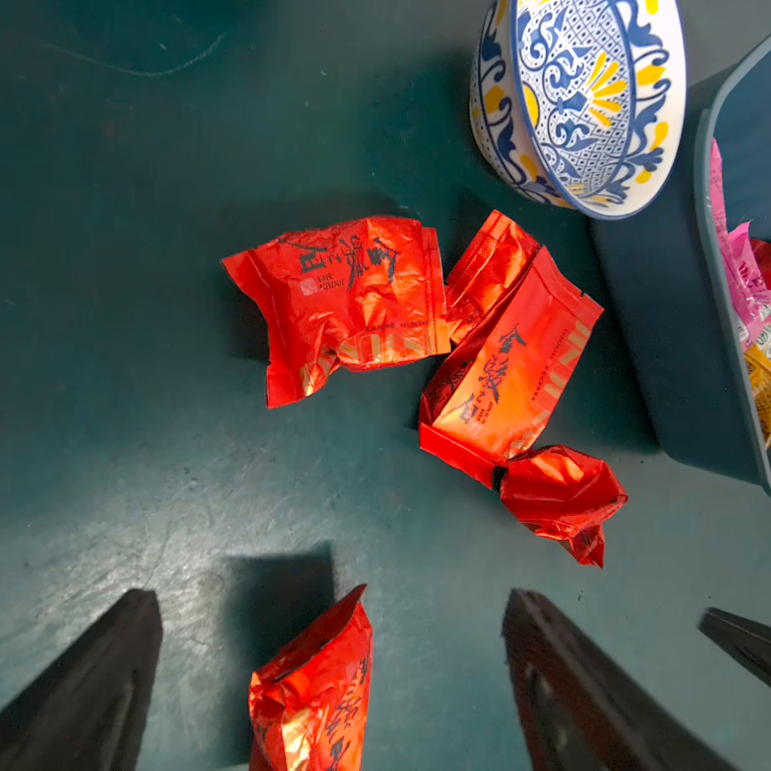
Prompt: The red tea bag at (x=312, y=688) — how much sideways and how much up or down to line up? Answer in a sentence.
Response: Before approaching the red tea bag at (x=312, y=688), the arm must first move 8 mm to the left and 70 mm down.

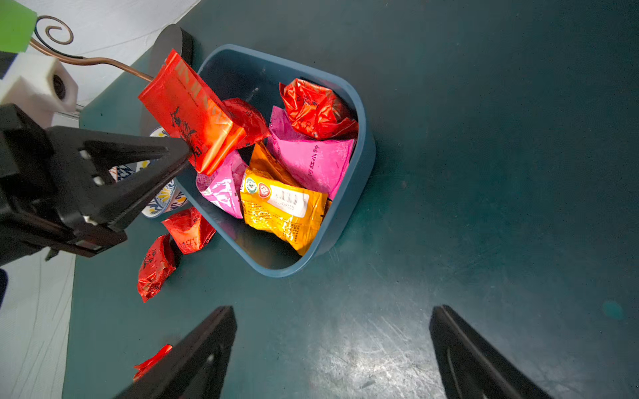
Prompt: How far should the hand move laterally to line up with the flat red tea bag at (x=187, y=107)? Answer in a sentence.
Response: Lining my fingers up with the flat red tea bag at (x=187, y=107) takes a sideways move of 113 mm to the left.

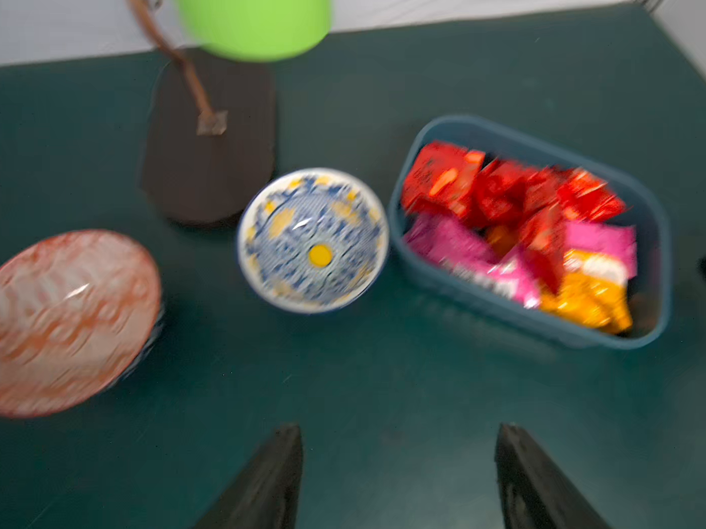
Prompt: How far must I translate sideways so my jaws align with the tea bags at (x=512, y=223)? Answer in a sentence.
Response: The lateral move that lines the hand up with the tea bags at (x=512, y=223) is 106 mm to the right.

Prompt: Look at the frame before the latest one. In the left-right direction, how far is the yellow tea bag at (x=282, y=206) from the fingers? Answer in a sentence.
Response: To line the gripper up with the yellow tea bag at (x=282, y=206), it needs to move 37 mm to the left.

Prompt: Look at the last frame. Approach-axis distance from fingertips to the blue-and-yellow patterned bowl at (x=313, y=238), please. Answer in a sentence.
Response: Along the tool axis, the blue-and-yellow patterned bowl at (x=313, y=238) sits beyond the tool tip by 225 mm.

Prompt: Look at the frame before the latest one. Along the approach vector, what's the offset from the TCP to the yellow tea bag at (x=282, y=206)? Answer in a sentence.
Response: The forward distance from the fingertips along the gripper's axis to the yellow tea bag at (x=282, y=206) is 114 mm.

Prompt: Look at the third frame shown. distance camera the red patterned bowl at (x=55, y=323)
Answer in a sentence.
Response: From where the picture was taken, the red patterned bowl at (x=55, y=323) is about 257 mm away.

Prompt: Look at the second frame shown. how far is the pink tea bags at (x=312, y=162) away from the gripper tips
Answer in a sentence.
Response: The gap from the gripper tips to the pink tea bags at (x=312, y=162) is around 138 mm.

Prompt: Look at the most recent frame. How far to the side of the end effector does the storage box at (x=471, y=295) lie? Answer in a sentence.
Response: The side offset from the fingertips to the storage box at (x=471, y=295) works out to 59 mm to the right.

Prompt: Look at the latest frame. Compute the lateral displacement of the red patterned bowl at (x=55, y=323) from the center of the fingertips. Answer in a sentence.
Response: The lateral move that lines the hand up with the red patterned bowl at (x=55, y=323) is 264 mm to the left.

